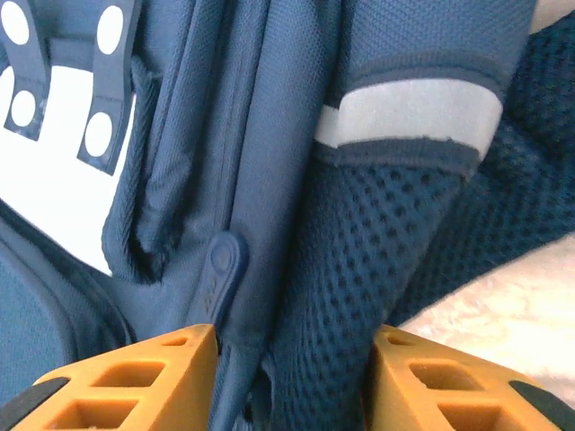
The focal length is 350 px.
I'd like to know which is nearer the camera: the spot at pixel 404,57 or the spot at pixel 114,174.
Going with the spot at pixel 404,57.

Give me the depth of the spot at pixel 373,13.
Approximately 2.9 inches.

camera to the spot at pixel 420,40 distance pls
Depth: 2.6 inches.

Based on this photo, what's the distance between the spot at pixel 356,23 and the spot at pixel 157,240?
That's roughly 3.2 inches.

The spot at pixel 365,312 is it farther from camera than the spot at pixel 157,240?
no

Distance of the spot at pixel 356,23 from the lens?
It's roughly 3.0 inches from the lens.

